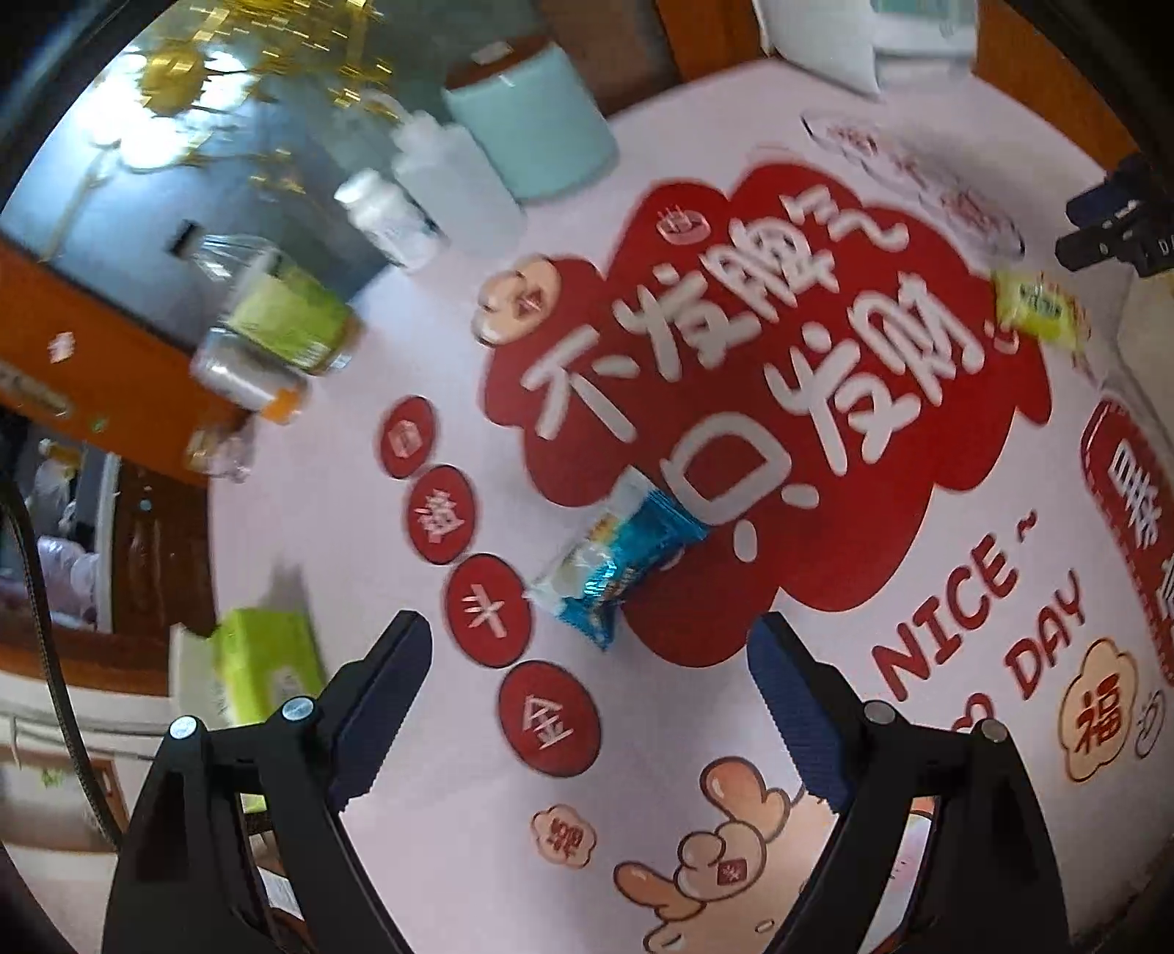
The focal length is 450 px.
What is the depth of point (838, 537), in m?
0.18
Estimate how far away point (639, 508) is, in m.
0.20
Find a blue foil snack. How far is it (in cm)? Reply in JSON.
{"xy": [642, 528], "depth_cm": 19.6}
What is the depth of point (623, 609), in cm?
20.5
